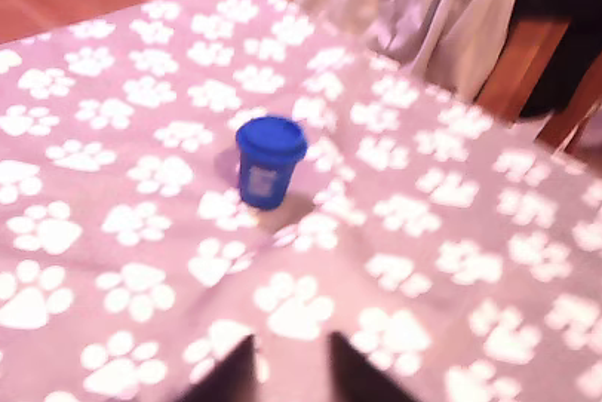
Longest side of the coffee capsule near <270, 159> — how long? Roughly 1.9 in at its longest.
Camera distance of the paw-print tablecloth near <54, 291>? Looks like 11.1 in.
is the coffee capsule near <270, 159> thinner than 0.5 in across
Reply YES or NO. NO
